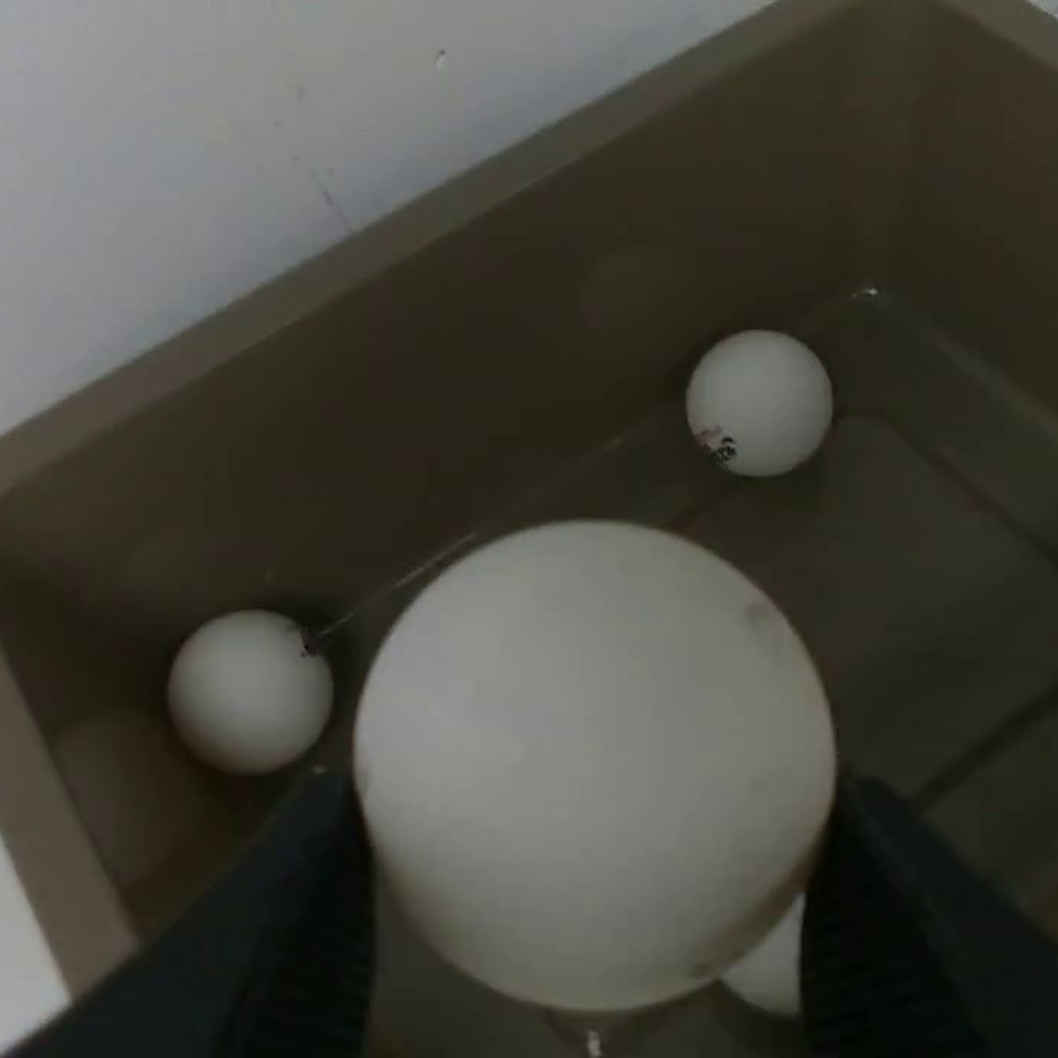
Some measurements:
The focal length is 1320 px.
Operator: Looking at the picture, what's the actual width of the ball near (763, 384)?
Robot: 3.9 cm
